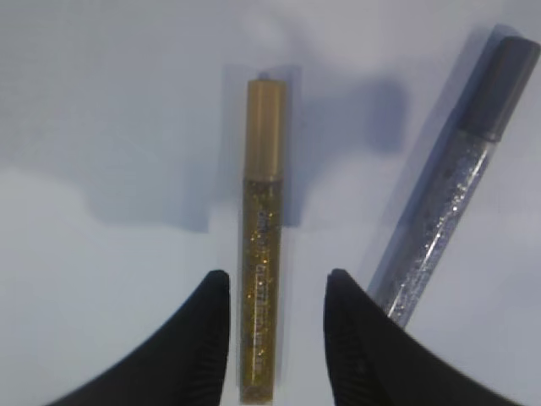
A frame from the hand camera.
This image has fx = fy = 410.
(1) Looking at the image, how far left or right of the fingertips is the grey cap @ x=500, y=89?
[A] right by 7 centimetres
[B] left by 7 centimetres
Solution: [A] right by 7 centimetres
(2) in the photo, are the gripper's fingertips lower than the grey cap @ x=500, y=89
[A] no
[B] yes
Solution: [B] yes
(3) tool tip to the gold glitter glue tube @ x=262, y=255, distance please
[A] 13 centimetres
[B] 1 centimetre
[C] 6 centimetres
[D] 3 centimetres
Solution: [D] 3 centimetres
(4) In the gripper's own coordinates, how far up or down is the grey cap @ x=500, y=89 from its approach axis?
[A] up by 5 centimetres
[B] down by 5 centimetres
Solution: [A] up by 5 centimetres
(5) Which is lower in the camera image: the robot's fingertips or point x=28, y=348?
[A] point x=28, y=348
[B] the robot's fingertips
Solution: [A] point x=28, y=348
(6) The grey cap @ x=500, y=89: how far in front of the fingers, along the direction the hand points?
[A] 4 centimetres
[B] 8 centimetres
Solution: [A] 4 centimetres
